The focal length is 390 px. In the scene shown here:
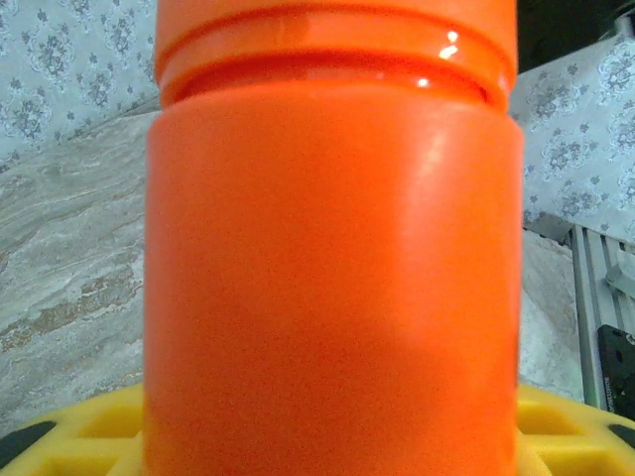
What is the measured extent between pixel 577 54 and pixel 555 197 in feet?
0.711

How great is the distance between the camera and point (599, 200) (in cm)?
59.8

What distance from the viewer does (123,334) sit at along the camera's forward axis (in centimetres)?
35.3

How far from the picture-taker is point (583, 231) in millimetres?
626

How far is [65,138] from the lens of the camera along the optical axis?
1.822 ft

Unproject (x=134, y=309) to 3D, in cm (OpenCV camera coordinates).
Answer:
(-18.1, 6.9, 37.3)

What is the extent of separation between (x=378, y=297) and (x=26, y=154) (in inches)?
24.35

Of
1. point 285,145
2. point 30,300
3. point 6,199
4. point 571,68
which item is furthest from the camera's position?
point 571,68

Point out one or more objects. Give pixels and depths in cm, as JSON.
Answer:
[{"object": "bottle", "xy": [332, 278], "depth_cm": 4.6}]

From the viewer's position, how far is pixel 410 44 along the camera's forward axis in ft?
0.158

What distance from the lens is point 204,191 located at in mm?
49

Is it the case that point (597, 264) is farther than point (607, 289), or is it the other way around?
point (597, 264)

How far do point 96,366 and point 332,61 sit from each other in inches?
14.38

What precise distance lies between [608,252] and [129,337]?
0.670m

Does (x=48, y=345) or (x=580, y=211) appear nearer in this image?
(x=48, y=345)

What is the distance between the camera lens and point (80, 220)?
0.438 meters

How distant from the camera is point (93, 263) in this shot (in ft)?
1.316

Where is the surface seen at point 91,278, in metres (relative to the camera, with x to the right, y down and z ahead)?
(-0.232, 0.040, 0.388)
